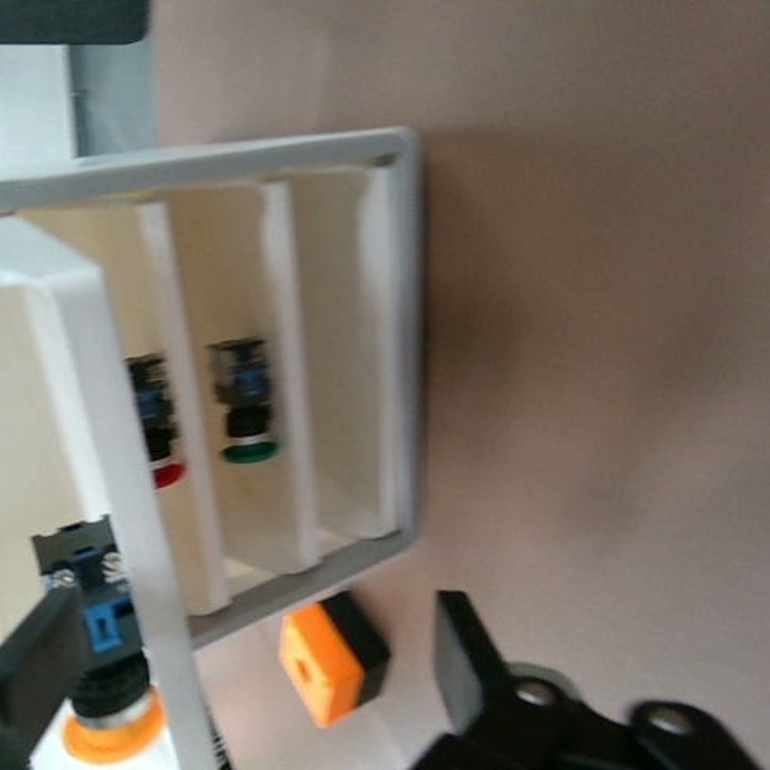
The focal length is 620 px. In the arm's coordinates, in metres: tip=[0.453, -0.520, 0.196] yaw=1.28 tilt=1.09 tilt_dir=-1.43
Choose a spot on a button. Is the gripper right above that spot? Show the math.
Button: at (109, 716)
Going straight down, the gripper lands at: (694, 425)
Gap right in the image ≈ -0.045 m
Gap up in the image ≈ -0.065 m
Image right, in the arm's axes = (cos(yaw), sin(yaw)) = (cos(1.28), sin(1.28)) = (0.287, 0.958)
Image up, in the arm's axes = (-sin(yaw), cos(yaw)) = (-0.958, 0.287)
Move = gap right × image right + gap up × image up = -0.045 × (0.287, 0.958) + (-0.065) × (-0.958, 0.287) = (0.049, -0.062) m
Target = tip + move = (0.453, -0.520) + (0.049, -0.062) = (0.502, -0.582) m
Distance to move = √(0.049² + (-0.062)²) = 0.079 m
Lined up (within 0.02 m)? 0.079 ≥ 0.02, so no
